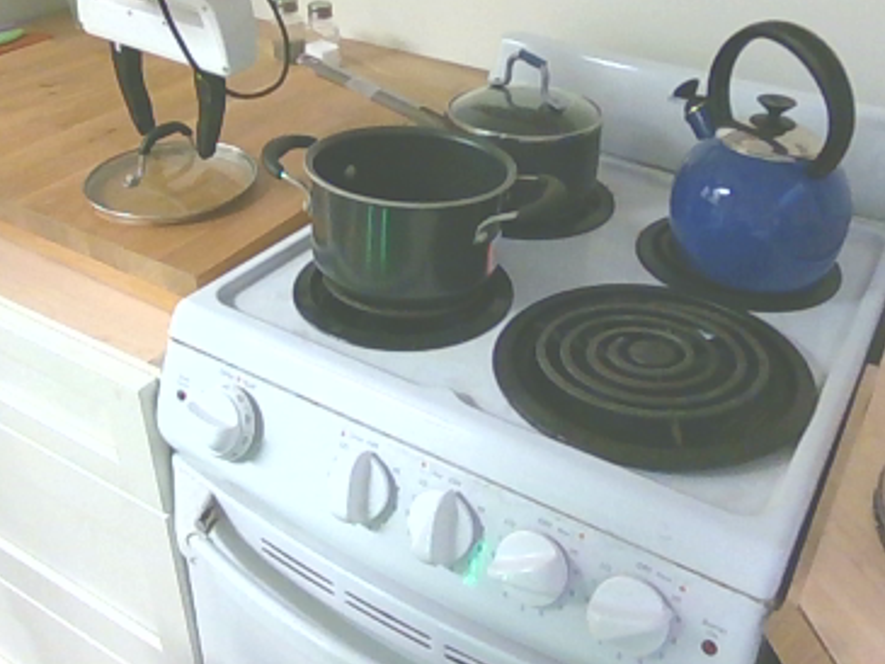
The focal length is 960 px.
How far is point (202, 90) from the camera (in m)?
0.873
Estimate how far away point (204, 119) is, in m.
0.888
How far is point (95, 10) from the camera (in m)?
0.898
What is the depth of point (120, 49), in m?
0.913
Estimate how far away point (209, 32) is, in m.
0.824
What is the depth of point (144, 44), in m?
0.879
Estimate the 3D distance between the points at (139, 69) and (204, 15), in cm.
14.7
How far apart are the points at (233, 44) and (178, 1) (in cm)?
6.0
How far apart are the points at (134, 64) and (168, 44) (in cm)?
7.7
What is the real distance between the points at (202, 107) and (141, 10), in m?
0.100
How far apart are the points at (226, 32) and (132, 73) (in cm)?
15.6
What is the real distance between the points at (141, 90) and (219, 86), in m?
0.104
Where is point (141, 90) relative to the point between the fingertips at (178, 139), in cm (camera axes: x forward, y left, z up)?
-0.5, 3.4, 4.7
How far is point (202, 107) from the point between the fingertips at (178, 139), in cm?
7.4
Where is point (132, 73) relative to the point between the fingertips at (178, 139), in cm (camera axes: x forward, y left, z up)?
-2.1, 3.8, 6.1
